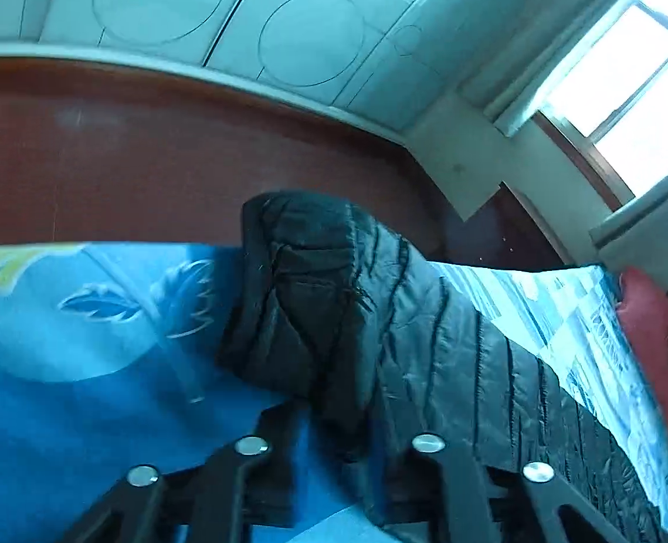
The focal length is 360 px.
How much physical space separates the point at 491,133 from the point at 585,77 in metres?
0.711

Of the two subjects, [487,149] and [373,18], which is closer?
[373,18]

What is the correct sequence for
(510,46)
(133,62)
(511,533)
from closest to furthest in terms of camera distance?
(511,533) < (133,62) < (510,46)

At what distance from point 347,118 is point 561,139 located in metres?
1.174

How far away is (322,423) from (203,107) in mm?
1468

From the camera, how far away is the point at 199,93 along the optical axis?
4.325ft

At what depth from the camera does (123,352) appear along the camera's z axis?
0.094m

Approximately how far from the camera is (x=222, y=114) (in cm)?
132.5

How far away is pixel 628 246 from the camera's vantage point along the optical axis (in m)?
1.192

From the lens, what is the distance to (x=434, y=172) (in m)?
2.052

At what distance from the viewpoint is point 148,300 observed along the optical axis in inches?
4.25

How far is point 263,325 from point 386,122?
216.3cm

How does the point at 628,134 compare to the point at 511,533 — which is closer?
the point at 511,533

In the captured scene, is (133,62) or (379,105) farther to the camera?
(379,105)

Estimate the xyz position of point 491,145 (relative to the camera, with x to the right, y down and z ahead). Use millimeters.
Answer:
(872, -710, 1770)

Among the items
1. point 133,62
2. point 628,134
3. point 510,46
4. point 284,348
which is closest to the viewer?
point 284,348

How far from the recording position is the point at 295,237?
121mm

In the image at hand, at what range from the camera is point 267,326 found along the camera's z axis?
0.108 metres

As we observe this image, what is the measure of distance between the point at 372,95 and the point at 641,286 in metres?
1.636

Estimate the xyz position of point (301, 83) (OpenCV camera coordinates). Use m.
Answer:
(-0.162, -0.912, 1.557)

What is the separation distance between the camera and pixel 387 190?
5.782 feet

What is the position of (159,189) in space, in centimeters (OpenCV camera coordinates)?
(-49.5, -23.5, 90.9)

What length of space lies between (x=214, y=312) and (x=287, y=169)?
4.286 feet
